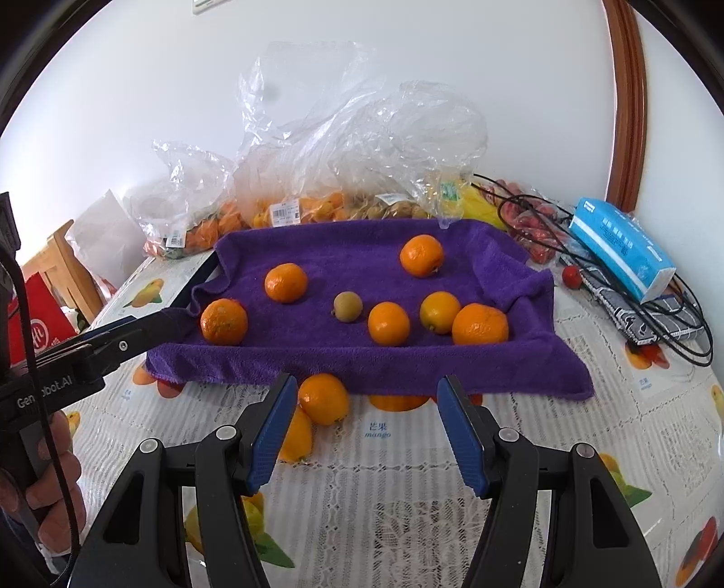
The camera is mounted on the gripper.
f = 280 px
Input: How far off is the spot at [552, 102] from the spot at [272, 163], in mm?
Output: approx 500mm
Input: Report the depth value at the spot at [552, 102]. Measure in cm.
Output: I'd estimate 31.9cm.
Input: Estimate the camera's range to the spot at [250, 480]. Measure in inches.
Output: Estimated at 2.4in.
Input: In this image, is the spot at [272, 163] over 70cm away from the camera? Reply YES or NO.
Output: NO
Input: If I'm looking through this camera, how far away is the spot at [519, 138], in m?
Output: Looks like 0.381m.
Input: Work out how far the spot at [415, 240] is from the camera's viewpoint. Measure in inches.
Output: 10.5in, roughly.
